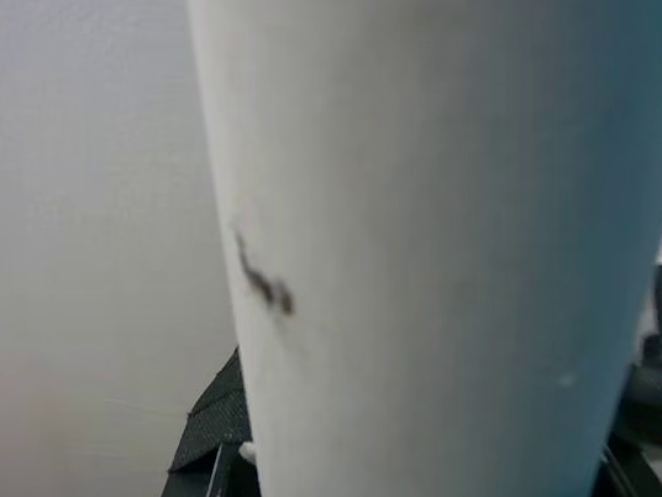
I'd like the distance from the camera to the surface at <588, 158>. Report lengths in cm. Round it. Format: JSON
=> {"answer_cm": 4}
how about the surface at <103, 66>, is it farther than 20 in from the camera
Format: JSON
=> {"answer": false}
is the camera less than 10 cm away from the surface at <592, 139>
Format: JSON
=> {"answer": true}
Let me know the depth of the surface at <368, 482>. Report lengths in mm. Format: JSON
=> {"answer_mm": 57}
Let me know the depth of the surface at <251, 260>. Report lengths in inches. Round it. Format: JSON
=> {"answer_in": 2}
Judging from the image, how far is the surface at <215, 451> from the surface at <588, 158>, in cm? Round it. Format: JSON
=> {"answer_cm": 6}
